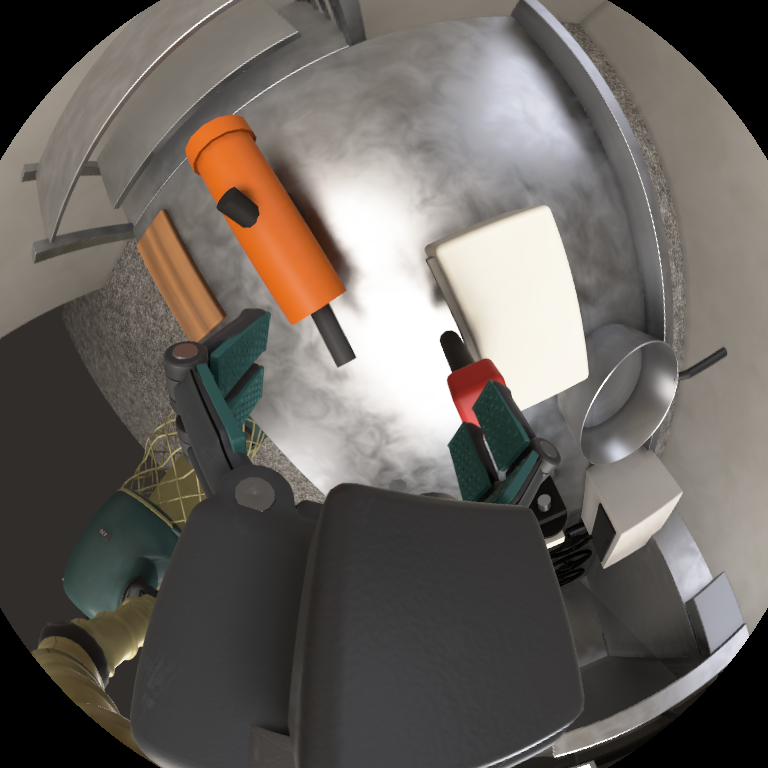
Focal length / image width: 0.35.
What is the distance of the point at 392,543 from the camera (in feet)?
0.08

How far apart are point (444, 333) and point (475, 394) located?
149 mm

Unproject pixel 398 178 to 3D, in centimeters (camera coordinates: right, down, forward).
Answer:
(1.9, -27.6, 28.6)

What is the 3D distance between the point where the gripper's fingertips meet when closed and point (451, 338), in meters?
0.18

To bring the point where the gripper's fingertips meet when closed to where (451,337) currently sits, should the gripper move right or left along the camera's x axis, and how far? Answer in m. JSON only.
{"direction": "right", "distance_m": 0.081}

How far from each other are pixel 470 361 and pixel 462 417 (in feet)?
0.22

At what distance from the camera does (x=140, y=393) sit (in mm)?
1565

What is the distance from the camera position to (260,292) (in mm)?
371

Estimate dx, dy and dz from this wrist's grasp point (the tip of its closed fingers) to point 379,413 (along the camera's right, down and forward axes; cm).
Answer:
(-0.1, 5.0, 33.6)

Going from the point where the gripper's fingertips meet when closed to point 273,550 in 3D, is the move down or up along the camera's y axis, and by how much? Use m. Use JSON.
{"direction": "down", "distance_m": 0.025}

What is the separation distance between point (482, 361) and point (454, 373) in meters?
0.02

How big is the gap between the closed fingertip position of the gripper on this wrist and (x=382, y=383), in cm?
30.6

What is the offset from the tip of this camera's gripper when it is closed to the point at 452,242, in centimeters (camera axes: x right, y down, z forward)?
(7.2, -13.8, 9.1)

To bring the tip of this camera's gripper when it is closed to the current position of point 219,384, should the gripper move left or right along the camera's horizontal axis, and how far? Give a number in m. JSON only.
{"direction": "left", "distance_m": 0.050}

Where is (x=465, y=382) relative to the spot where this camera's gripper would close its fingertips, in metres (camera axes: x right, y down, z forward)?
(0.064, -0.003, 0.046)

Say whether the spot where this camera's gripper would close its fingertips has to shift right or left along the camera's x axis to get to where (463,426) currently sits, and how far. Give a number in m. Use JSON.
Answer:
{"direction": "right", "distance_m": 0.052}

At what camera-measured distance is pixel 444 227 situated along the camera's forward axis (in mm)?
317

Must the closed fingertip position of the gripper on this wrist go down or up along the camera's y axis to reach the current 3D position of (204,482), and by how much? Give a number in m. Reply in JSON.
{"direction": "down", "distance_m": 0.032}

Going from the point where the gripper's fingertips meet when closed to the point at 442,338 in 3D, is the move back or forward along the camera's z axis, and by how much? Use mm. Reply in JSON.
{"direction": "forward", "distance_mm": 165}

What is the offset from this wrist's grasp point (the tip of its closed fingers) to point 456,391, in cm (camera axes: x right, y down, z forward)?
(5.6, 0.3, 4.3)
